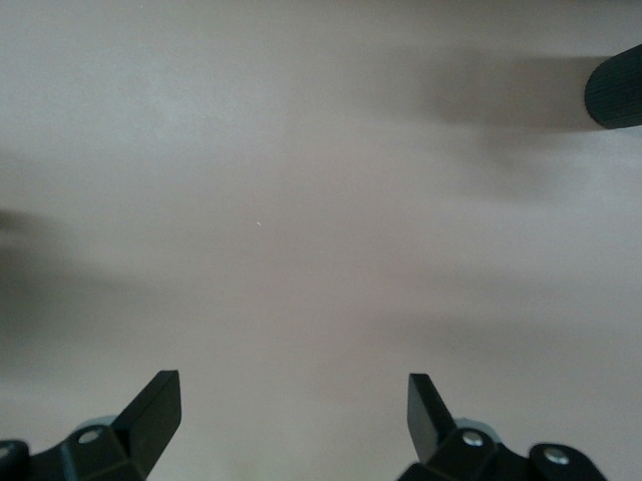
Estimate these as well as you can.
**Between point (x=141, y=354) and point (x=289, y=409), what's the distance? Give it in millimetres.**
About 253 mm.

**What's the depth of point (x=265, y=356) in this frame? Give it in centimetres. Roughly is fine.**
About 61 cm.

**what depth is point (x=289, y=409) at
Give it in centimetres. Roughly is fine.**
About 63 cm.

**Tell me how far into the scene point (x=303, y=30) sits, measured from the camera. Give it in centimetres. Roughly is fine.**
About 52 cm.

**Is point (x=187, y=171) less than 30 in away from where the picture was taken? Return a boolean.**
True

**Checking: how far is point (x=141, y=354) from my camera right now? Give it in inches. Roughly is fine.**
About 24 in.

